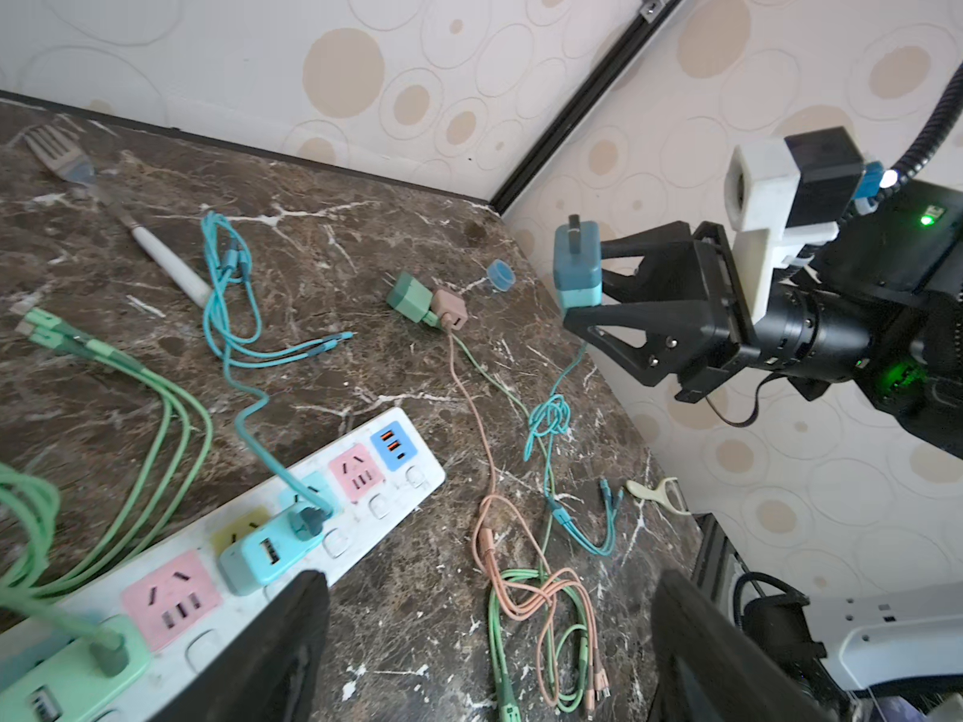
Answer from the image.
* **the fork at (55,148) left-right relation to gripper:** left
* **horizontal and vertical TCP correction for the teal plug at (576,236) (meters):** right by 0.055, then up by 0.042
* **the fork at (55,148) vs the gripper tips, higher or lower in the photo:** higher
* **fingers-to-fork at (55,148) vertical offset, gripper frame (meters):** up by 0.086
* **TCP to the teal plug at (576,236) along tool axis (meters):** 0.184
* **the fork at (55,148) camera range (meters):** 0.307
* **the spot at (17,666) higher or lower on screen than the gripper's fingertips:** lower
